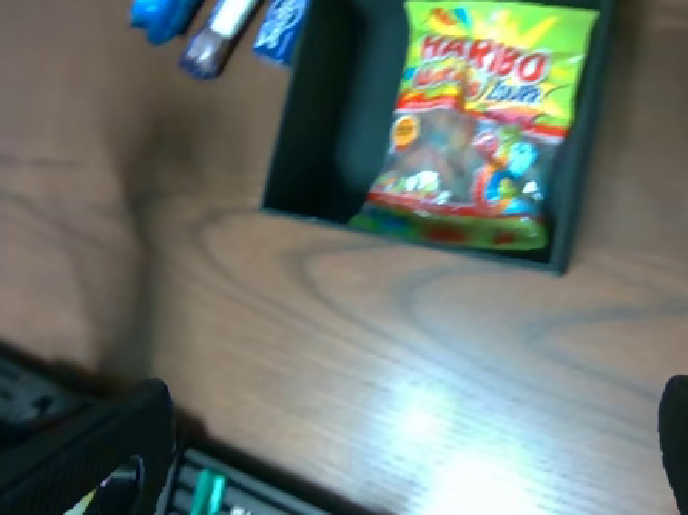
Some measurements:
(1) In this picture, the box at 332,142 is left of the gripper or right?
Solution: left
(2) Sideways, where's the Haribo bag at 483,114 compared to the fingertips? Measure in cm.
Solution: right: 5.1 centimetres
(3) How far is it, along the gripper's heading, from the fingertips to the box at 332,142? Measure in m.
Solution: ~0.328 metres
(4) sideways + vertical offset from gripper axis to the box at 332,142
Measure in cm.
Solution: left: 6.4 centimetres, down: 3.0 centimetres
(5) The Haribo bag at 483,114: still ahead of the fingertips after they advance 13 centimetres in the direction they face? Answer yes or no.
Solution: yes
